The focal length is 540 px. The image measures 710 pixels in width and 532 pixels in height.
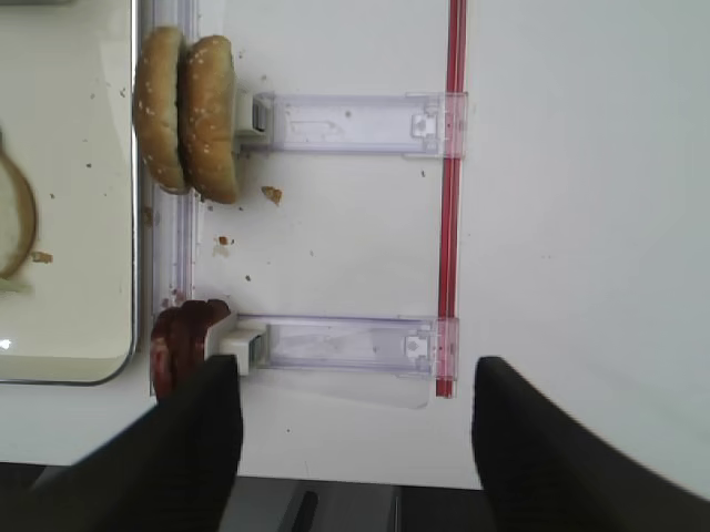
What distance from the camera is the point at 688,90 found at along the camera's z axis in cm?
31.6

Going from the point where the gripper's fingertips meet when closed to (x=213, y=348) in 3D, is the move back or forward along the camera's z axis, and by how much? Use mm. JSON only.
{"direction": "forward", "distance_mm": 169}

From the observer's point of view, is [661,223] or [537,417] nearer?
[537,417]

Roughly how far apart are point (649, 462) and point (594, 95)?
22.2 cm

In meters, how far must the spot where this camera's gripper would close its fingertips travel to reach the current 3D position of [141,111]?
0.186

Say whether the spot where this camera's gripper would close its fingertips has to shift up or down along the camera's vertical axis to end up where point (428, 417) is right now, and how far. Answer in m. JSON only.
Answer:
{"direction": "down", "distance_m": 0.071}

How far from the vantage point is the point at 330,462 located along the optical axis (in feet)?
1.116

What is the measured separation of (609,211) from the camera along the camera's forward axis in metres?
0.322

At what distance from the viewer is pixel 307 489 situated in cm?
41.8

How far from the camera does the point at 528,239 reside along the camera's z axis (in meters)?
0.326

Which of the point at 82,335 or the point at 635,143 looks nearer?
the point at 635,143

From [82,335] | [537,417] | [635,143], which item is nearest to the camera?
[537,417]

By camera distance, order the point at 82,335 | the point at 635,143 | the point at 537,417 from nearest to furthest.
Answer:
the point at 537,417 → the point at 635,143 → the point at 82,335

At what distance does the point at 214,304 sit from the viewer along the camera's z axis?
30.3 centimetres

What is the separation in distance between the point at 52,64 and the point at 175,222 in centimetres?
12.2

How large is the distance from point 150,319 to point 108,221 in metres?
0.067

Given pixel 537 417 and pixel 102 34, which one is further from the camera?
pixel 102 34

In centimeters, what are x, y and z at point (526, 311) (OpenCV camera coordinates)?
(10.2, 3.8, 32.8)

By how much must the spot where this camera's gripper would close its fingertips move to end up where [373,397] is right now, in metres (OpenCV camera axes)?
(0.010, 0.059, 0.217)

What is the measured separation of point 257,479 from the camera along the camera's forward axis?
368 millimetres

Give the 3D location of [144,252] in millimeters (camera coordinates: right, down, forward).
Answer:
(-133, 2, 340)

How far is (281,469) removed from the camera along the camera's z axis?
342 millimetres

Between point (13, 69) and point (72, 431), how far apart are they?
23.0cm

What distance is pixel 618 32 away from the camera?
0.317 meters

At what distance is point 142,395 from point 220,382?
275 mm

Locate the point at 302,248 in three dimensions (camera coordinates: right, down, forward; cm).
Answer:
(-3.5, 0.0, 33.4)

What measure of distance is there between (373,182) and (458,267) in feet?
0.241
